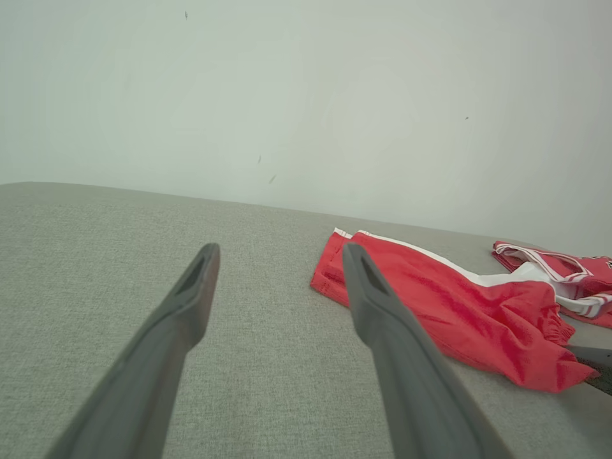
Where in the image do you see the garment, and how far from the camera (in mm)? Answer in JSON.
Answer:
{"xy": [456, 312], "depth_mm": 324}

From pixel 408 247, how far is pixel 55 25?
23.13 inches

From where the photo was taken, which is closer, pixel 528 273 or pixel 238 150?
pixel 528 273

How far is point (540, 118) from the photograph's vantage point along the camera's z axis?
27.29 inches

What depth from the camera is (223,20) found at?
465 millimetres

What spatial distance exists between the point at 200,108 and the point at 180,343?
0.523 meters

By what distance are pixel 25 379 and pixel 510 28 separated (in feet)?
2.739

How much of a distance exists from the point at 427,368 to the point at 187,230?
13.37 inches

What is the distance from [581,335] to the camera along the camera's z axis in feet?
1.277

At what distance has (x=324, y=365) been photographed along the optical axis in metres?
0.248

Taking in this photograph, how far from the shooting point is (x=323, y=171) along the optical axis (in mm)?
627

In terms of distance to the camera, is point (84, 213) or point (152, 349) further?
point (84, 213)

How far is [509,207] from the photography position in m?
0.791

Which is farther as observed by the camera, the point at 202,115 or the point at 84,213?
the point at 202,115

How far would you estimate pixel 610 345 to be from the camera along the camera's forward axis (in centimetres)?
39.2

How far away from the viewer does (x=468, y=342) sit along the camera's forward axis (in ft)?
0.947

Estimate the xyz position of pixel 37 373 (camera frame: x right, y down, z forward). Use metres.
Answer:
(-0.176, 0.095, 0.178)

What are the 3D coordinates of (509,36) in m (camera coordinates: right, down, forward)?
(0.376, -0.359, 0.593)
